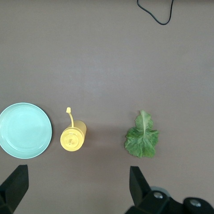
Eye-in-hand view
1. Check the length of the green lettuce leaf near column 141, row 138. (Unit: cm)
I'd say 16.0 cm.
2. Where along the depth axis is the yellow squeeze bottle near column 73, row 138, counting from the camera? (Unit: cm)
Estimated at 44.8 cm.
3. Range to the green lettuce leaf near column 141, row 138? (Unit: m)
Roughly 0.605 m from the viewpoint.
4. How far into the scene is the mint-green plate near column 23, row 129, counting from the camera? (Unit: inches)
Close to 24.3 in.
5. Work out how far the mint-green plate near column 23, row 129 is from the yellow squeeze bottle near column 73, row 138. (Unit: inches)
About 10.2 in apart.
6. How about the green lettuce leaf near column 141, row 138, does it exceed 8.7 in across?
no
